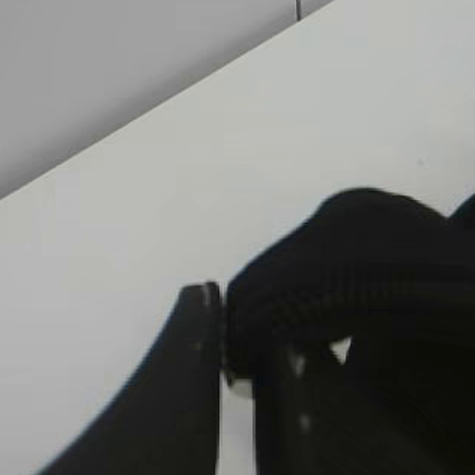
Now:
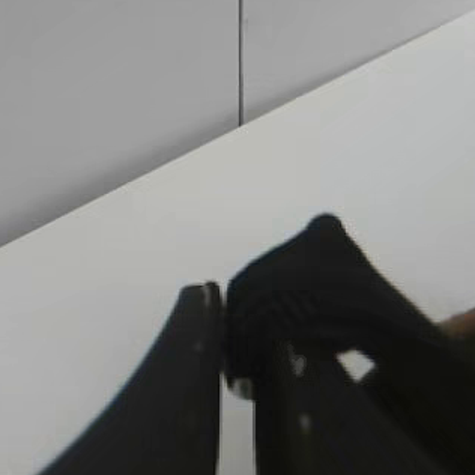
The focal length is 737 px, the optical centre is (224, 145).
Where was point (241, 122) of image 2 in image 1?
[298, 17]
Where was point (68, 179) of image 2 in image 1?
[131, 83]
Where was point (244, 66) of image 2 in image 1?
out of view
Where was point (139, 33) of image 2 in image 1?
out of view
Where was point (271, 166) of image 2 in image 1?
[335, 53]
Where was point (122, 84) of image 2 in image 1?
out of view
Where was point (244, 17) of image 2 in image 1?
out of view
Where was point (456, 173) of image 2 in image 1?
out of view
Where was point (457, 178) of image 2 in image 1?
out of view
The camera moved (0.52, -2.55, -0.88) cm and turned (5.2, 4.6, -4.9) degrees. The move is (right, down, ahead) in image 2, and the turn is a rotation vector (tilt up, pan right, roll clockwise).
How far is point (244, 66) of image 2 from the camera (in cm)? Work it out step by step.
Match in image 1: out of view, so can't triangulate
Estimated depth ≈ 55.3 cm
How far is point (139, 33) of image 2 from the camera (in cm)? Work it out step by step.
Match in image 1: out of view, so can't triangulate
Estimated depth ≈ 47.3 cm
